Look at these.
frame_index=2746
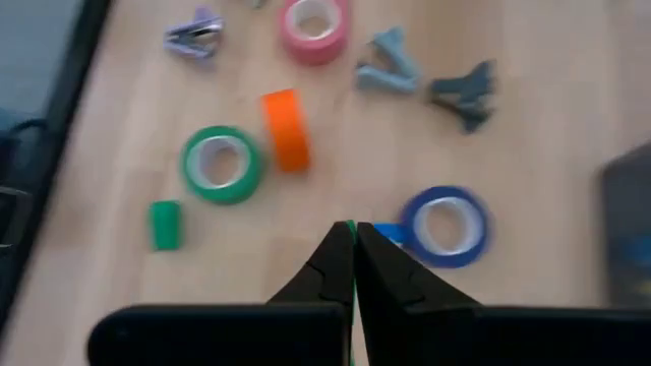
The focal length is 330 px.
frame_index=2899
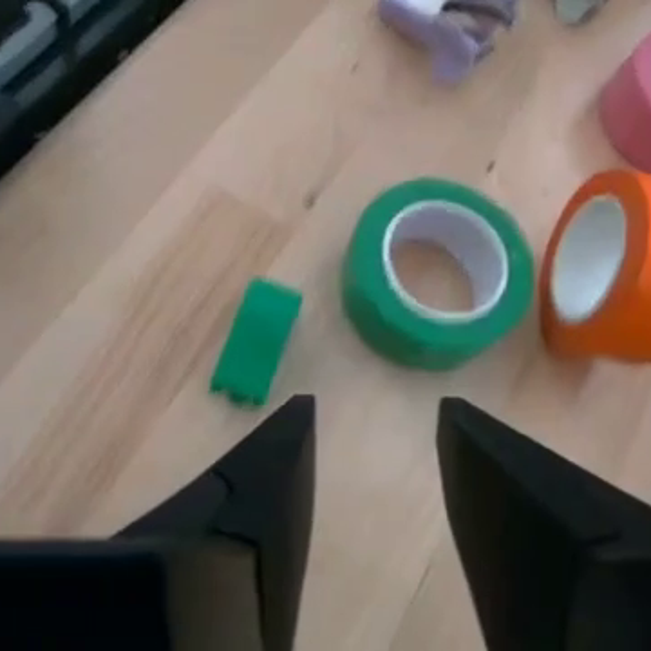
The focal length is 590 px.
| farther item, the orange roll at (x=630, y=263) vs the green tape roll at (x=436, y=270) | green tape roll |
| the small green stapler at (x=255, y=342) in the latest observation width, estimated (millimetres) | 17 |
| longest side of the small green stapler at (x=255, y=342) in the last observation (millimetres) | 38 |
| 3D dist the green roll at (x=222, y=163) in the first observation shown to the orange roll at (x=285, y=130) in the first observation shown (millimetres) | 81 |
